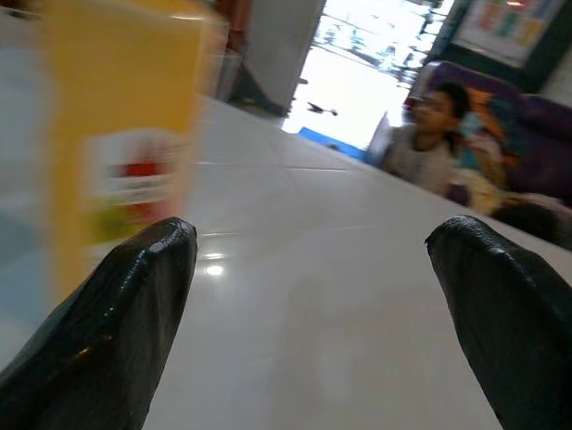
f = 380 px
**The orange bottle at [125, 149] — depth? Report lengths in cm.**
13.5

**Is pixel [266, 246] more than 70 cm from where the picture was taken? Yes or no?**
no

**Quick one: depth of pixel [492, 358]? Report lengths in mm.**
76

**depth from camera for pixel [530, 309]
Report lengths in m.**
0.067

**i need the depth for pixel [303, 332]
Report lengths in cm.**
22.5

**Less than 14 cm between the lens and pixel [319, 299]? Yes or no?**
no

